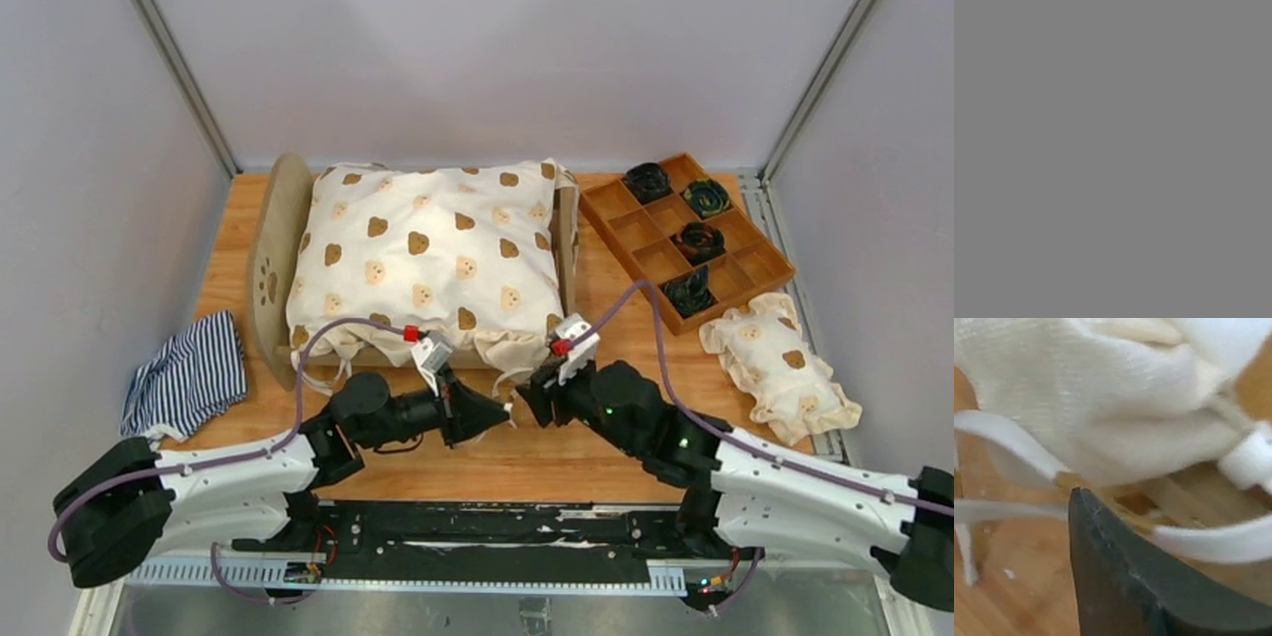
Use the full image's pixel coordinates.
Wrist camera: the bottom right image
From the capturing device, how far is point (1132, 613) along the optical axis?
8.1cm

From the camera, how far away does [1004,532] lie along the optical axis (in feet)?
0.984

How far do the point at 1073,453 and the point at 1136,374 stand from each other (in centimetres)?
3.3

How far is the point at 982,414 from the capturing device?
7.04 inches

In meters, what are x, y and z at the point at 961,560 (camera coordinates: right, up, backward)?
(-0.080, -0.045, -0.293)

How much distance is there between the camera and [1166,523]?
0.202m

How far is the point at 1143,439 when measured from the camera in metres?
0.162

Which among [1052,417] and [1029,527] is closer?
[1052,417]

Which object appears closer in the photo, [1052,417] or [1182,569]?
[1182,569]

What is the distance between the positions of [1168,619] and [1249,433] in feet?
0.344

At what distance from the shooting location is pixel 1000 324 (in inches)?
6.26

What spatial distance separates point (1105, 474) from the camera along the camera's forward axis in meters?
0.171

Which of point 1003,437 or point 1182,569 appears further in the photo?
point 1003,437

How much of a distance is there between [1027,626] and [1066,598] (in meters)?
0.025

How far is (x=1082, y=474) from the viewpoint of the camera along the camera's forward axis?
0.570ft

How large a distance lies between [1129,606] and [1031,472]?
10.1cm

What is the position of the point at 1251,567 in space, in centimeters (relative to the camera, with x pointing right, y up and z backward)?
(3.9, -2.6, -17.5)
